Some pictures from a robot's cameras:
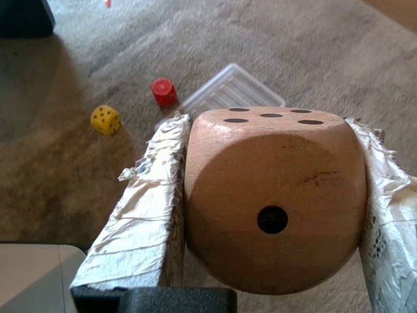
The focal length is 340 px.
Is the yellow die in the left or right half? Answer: Left.
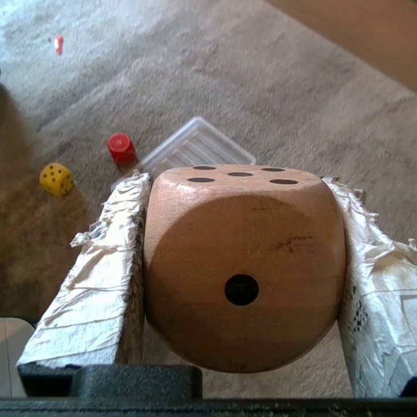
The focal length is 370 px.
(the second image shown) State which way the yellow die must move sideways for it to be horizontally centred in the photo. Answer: Right.
